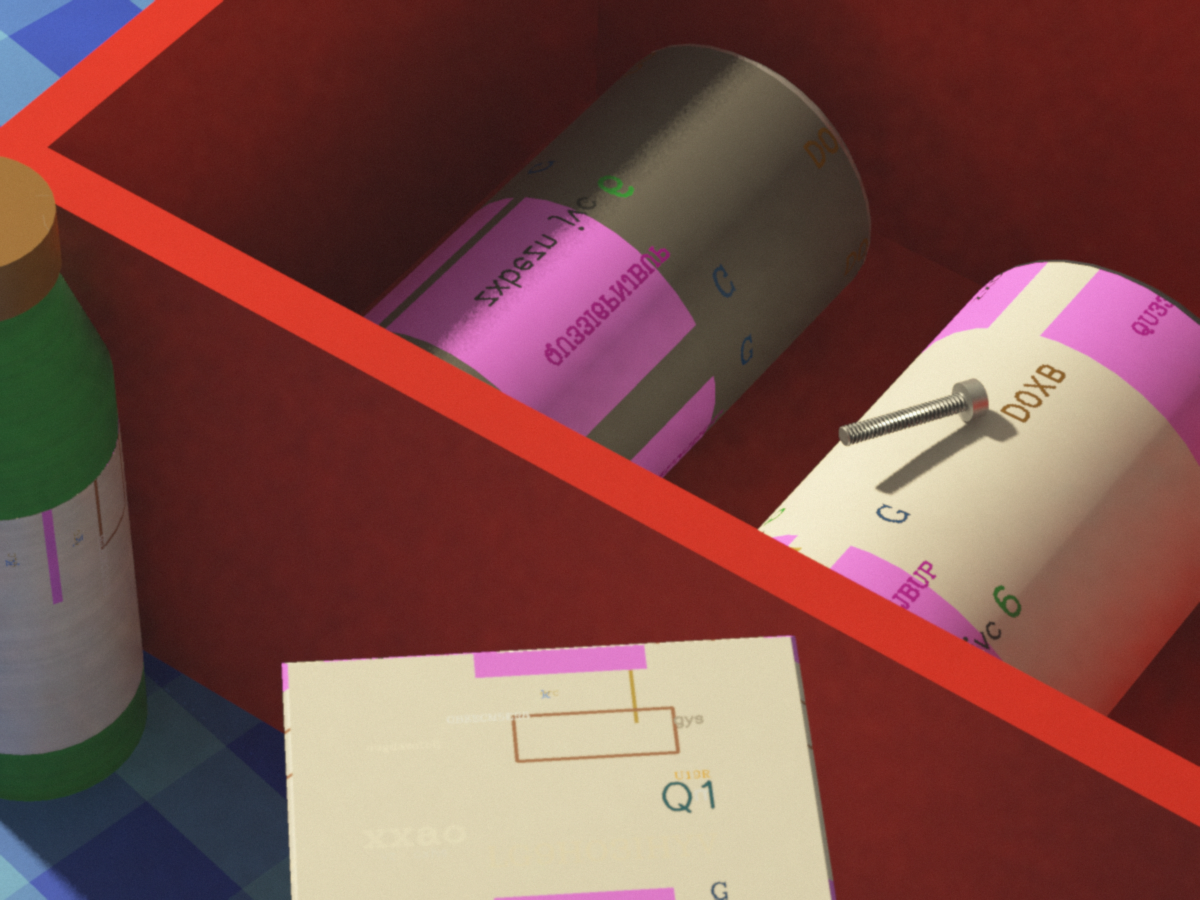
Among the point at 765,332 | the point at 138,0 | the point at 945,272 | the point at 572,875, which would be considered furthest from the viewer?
the point at 138,0

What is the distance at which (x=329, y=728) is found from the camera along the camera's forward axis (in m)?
0.548

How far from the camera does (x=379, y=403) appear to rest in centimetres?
70.1

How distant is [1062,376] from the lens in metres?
0.760

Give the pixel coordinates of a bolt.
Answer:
(959, 402)

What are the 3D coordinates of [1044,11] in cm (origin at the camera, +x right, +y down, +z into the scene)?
(9.2, -9.0, 81.7)

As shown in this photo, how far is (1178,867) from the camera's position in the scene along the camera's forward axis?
64.4cm

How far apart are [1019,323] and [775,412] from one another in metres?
0.093

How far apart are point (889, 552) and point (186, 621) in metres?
0.150

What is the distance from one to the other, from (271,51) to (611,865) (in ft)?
0.972

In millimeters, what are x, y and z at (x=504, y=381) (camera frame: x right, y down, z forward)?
(-19, -13, 771)

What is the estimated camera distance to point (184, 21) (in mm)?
760

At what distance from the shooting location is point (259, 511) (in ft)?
2.456

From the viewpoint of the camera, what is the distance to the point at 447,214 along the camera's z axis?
886 millimetres

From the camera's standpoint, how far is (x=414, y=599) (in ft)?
2.409

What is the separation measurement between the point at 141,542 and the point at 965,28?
0.205 m

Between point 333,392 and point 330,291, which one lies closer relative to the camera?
point 333,392

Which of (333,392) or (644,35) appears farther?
(644,35)
